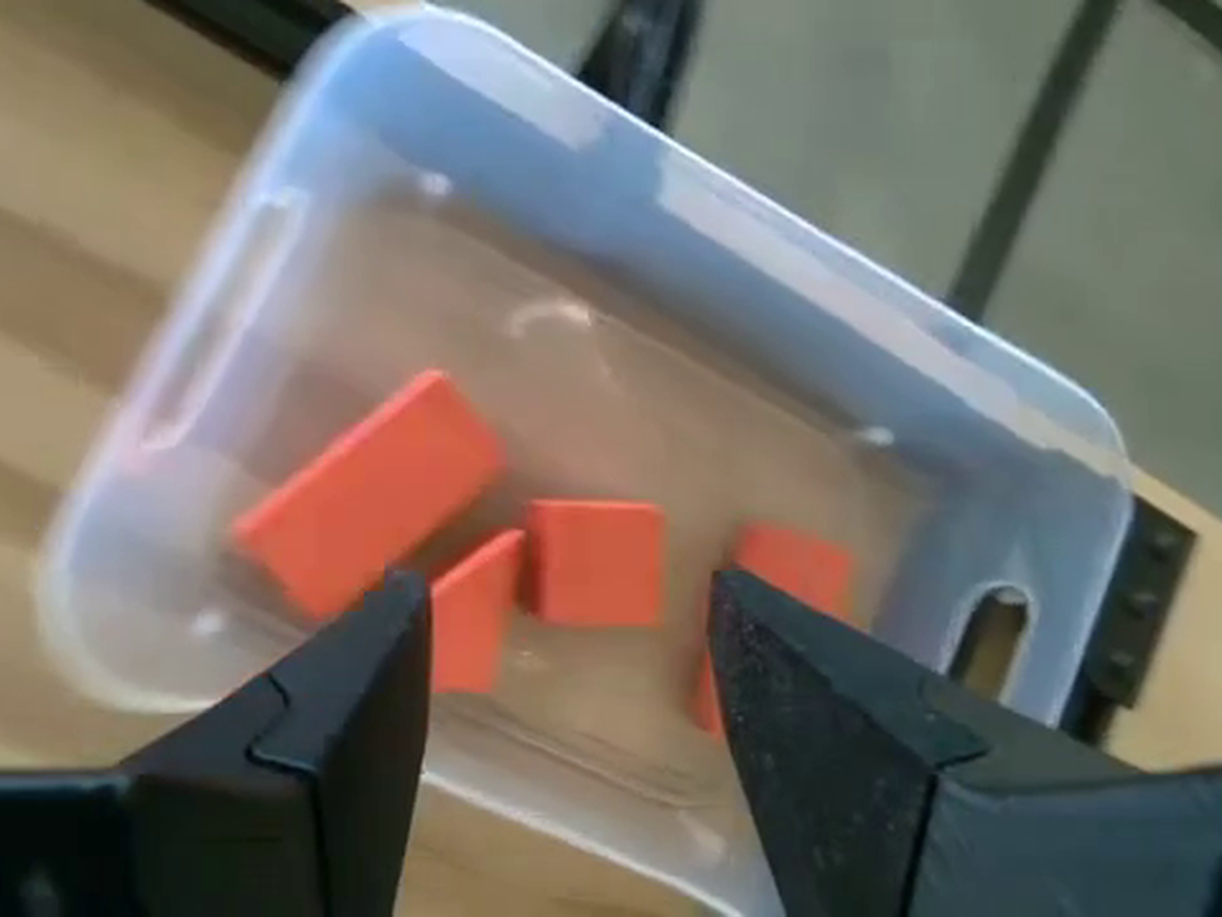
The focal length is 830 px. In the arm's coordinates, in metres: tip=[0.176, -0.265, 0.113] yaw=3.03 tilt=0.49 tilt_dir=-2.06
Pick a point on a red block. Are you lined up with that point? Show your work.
Red block: pixel (472, 594)
Spot straight below the gripper: (472, 569)
Offset right in the image ~ 0.001 m
Offset up in the image ~ -0.006 m
Image right, in the arm's axes = (cos(yaw), sin(yaw)) = (cos(3.03), sin(3.03)) = (-0.994, 0.111)
Image up, in the arm's axes = (-sin(yaw), cos(yaw)) = (-0.111, -0.994)
Move = offset right * image right + offset up * image up = 0.001 * (-0.994, 0.111) + (-0.006) * (-0.111, -0.994) = (0.000, 0.006) m
Goal = tip + move = (0.176, -0.265) + (0.000, 0.006) = (0.176, -0.259) m
Distance to move = sqrt(0.000**2 + 0.006**2) = 0.006 m
Lined up (within 0.02 m)? 0.006 < 0.02, so yes
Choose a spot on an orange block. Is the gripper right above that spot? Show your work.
Orange block: pixel (403, 469)
Spot straight below the gripper: (472, 569)
Offset right in the image ~ -0.017 m
Offset up in the image ~ 0.024 m
Image right, in the arm's axes = (cos(yaw), sin(yaw)) = (cos(3.03), sin(3.03)) = (-0.994, 0.111)
Image up, in the arm's axes = (-sin(yaw), cos(yaw)) = (-0.111, -0.994)
Move = offset right * image right + offset up * image up = -0.017 * (-0.994, 0.111) + 0.024 * (-0.111, -0.994) = (0.014, -0.026) m
Goal = tip + move = (0.176, -0.265) + (0.014, -0.026) = (0.190, -0.291) m
Distance to move = sqrt(0.014**2 + (-0.026)**2) = 0.030 m
Lined up (within 0.02 m)? 0.030 >= 0.02, so no
